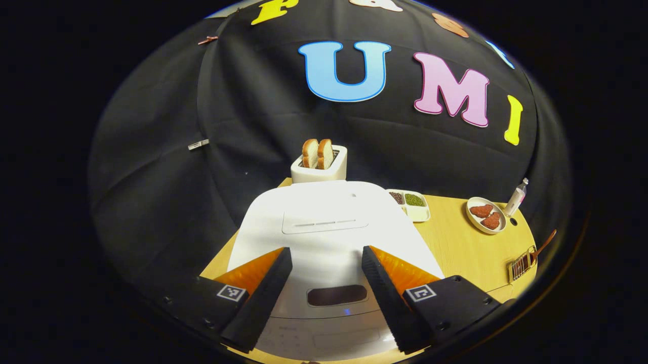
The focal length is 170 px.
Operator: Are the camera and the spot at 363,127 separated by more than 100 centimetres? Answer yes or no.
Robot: no
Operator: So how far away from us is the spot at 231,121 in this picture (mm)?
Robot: 561
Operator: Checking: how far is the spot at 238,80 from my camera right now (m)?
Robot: 0.452
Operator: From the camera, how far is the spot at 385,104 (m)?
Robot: 0.448
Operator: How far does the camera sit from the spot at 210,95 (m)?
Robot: 0.469
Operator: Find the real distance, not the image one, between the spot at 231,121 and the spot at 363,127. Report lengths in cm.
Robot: 54.7
